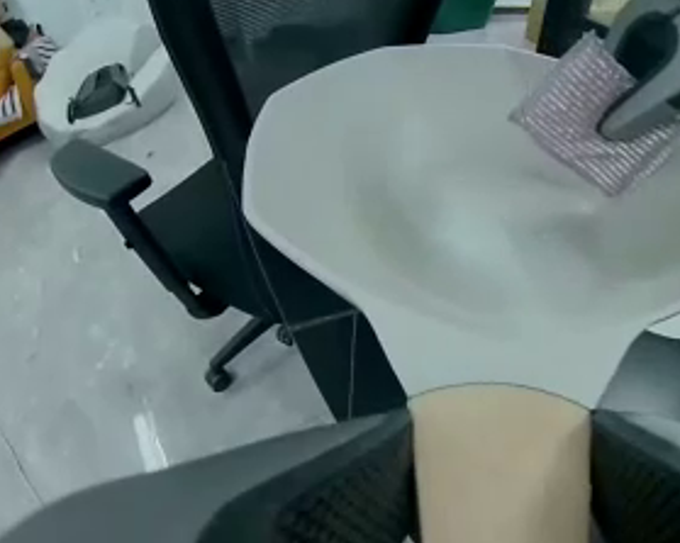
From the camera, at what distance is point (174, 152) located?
1.927 meters

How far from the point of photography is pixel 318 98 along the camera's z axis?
0.261 metres

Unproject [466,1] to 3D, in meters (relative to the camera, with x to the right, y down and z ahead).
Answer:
(0.906, -2.370, 2.594)

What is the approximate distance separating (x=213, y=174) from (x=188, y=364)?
554 millimetres

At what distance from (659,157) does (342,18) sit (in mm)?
383

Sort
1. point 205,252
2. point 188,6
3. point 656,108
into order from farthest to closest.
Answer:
point 205,252 > point 188,6 > point 656,108

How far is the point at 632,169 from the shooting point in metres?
0.203

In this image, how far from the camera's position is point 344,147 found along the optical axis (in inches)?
10.55

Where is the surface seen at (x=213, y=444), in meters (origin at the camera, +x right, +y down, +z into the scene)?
(-0.350, 0.442, 0.987)

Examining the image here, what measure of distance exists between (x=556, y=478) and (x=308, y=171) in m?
0.208

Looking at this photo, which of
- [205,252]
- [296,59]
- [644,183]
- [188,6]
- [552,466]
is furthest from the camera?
[205,252]

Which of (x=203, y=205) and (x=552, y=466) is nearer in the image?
(x=552, y=466)

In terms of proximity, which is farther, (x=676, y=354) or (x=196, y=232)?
(x=196, y=232)

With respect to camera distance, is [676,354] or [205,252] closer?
[676,354]

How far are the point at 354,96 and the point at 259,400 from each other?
917 millimetres

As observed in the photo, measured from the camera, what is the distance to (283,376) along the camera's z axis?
105.3 cm

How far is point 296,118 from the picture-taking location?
0.797 feet

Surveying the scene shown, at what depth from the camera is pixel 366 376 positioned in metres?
0.218

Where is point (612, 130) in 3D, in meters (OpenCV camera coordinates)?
(0.180, -0.100, 0.192)

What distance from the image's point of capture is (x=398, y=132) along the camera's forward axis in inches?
11.58

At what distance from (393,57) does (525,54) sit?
125mm

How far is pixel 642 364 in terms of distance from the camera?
176 mm

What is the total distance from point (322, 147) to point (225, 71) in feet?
0.472
